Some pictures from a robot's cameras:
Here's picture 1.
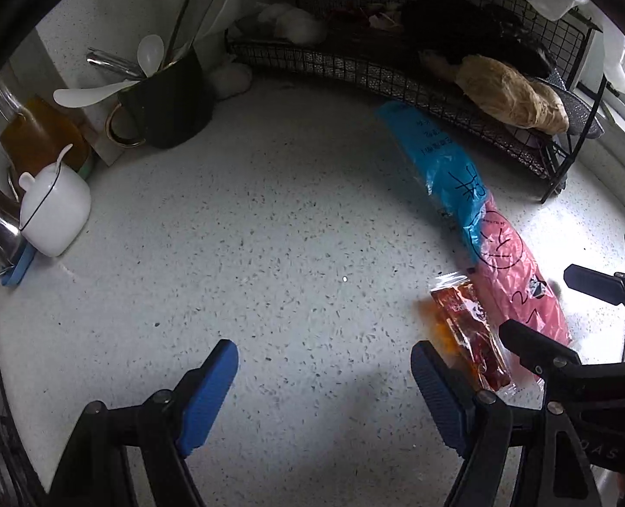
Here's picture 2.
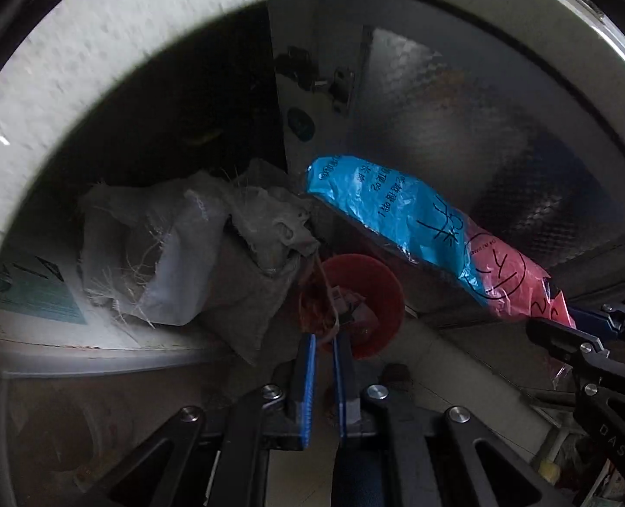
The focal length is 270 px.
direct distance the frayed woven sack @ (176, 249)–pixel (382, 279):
0.433 m
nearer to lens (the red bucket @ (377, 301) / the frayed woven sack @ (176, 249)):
the frayed woven sack
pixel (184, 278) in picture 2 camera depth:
0.298 m
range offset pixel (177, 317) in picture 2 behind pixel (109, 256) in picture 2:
0.083 m
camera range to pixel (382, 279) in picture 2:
0.567 m
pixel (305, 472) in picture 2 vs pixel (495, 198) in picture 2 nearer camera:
pixel (495, 198) in picture 2
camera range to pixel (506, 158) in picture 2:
0.169 m
